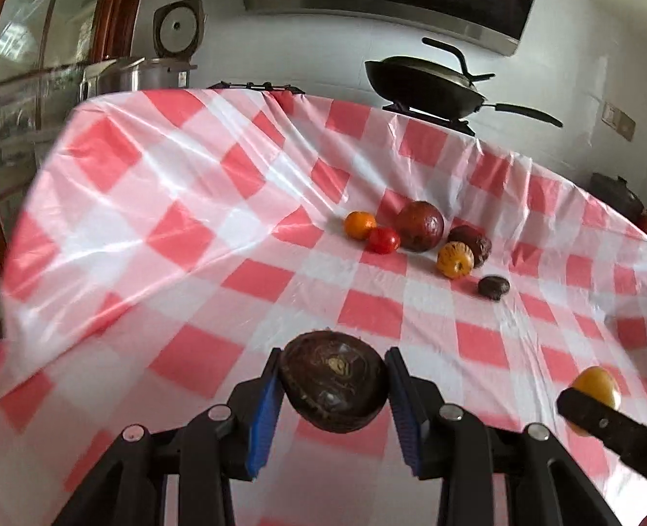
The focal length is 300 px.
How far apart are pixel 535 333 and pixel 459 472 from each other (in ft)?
1.031

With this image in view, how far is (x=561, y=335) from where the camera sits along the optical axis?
28.1 centimetres

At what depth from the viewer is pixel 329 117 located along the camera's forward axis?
398mm

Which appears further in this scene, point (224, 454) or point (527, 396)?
point (527, 396)

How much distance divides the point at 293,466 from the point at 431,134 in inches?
15.95

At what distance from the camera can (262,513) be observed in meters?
0.112

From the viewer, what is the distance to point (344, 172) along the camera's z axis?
0.423 m

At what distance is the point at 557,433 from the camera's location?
0.162m

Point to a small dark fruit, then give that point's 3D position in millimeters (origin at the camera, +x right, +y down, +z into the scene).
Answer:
(493,287), at (199, 27, 311)

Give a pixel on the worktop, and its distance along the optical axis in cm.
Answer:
[154,235], 23.9 cm

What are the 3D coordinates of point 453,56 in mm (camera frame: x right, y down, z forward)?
(406, -679, 732)

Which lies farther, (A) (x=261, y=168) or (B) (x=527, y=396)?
(A) (x=261, y=168)

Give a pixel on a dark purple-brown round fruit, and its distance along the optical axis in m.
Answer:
[334,386], 0.094 m

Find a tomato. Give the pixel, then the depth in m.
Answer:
(383, 240), 0.357 m

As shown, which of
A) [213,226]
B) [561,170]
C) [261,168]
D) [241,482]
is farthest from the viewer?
[561,170]

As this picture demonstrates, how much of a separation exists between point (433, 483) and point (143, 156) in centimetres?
32.8

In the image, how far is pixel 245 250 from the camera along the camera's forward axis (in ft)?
1.059

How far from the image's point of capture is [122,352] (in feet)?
0.592

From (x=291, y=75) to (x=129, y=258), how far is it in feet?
3.055

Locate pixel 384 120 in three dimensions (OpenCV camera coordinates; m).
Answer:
(0.081, -0.199, 0.377)

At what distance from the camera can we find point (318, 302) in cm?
27.0

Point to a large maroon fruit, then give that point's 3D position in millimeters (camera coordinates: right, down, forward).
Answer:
(420, 226), at (123, -48, 368)
